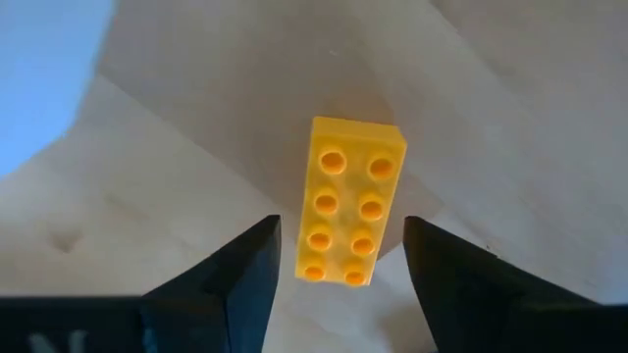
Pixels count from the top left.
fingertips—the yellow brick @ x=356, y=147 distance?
0.028 metres
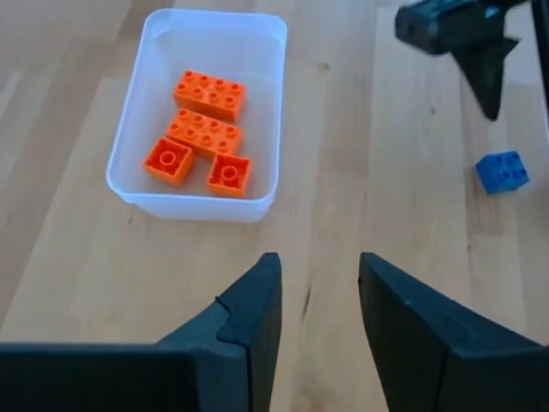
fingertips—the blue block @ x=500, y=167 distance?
0.306 metres
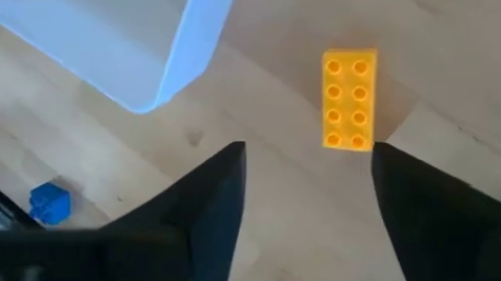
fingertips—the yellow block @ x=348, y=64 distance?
0.117 metres
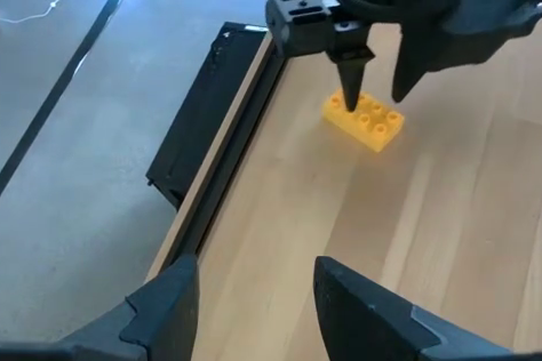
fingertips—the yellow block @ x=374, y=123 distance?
0.272 metres
